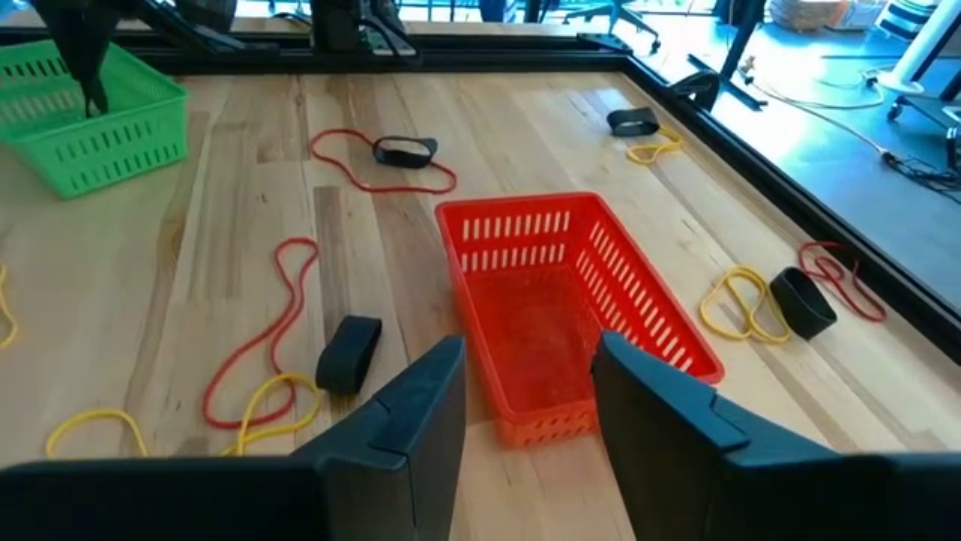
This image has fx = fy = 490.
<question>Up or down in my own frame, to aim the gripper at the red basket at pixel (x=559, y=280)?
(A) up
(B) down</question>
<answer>B</answer>
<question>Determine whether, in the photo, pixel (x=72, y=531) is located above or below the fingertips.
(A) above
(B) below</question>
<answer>B</answer>
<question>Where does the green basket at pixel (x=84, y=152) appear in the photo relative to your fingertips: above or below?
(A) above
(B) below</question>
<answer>A</answer>
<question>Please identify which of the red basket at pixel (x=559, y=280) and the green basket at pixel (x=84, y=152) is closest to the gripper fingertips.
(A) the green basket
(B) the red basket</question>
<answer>B</answer>
